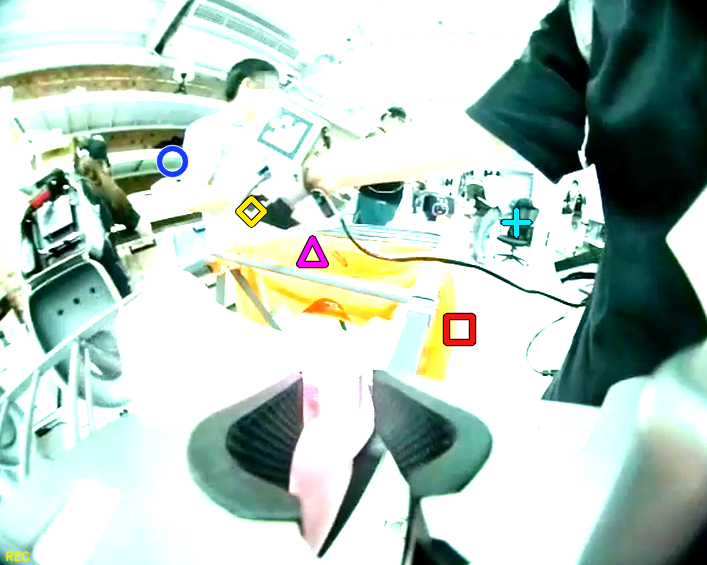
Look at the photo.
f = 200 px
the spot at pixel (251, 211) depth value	0.233 m
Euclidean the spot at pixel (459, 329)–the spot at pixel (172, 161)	2.608 m
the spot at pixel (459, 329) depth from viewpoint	1.502 m
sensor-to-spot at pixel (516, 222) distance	2.758 m
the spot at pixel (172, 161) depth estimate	0.992 m
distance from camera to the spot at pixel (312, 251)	0.409 m
